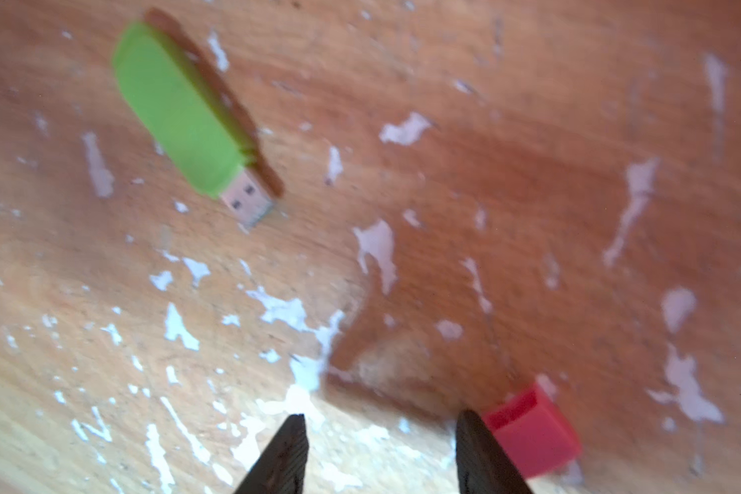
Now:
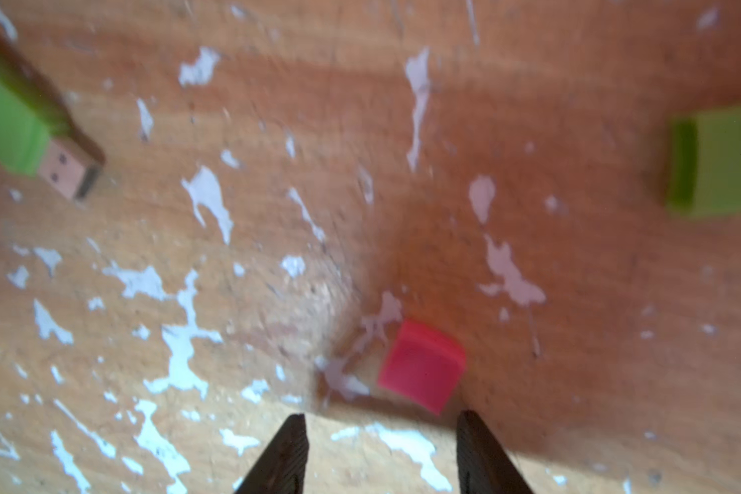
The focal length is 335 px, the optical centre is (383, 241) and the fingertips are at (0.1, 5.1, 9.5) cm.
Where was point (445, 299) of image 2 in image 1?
[606, 395]
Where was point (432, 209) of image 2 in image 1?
[617, 307]
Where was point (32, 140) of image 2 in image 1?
[226, 169]
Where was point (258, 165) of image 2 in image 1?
[440, 229]
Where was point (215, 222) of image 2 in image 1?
[378, 273]
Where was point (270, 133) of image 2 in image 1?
[462, 203]
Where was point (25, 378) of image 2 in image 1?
[139, 371]
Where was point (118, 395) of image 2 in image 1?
[228, 407]
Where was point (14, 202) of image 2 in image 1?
[177, 212]
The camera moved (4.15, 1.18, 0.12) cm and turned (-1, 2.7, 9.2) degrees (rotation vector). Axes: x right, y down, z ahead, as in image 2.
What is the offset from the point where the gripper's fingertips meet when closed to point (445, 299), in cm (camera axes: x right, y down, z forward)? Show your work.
In image 1: (606, 395)
Lens distortion: small
With the camera's turn undone = (606, 395) rotated by (1, -2.7, -9.2) degrees = (603, 349)
Shift in x = 603 - 445 = 158 px
Pixels from centre = 603 - 383 = 220 px
Depth = (focal length * move right - pixels from centre * move ahead) / shift = (335 * 4.15 - 220 * 0.12) / 158 = (1390.25 - 26.4) / 158 = 1363.85 / 158 = 8.6 cm
Right of the camera = (x - centre x) * depth / focal length = (445 - 383) * 8.6 / 335 = 1.6 cm
Down from the camera = (y - centre y) * depth / focal length = (299 - 241) * 8.6 / 335 = 1.5 cm
Offset = (right, down, depth) - fingertips = (1.6, 1.5, 8.6) - (0.1, 5.1, 9.5) = (1.5, -3.6, -0.9) cm
If I closed now, would that point be between the fingertips? no
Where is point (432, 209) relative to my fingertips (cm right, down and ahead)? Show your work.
In image 1: (617, 307)
Lens distortion: small
With the camera's turn undone = (617, 307) rotated by (1, -2.7, -9.2) degrees = (601, 263)
Shift in x = 601 - 432 = 169 px
Pixels from centre = 601 - 383 = 218 px
Depth = (focal length * move right - pixels from centre * move ahead) / shift = (335 * 4.15 - 218 * 0.12) / 169 = (1390.25 - 26.16) / 169 = 1364.09 / 169 = 8.1 cm
Right of the camera = (x - centre x) * depth / focal length = (432 - 383) * 8.1 / 335 = 1.2 cm
Down from the camera = (y - centre y) * depth / focal length = (209 - 241) * 8.1 / 335 = -0.8 cm
Offset = (right, down, depth) - fingertips = (1.2, -0.8, 8.1) - (0.1, 5.1, 9.5) = (1.1, -5.9, -1.4) cm
If I closed now, would that point be between the fingertips? no
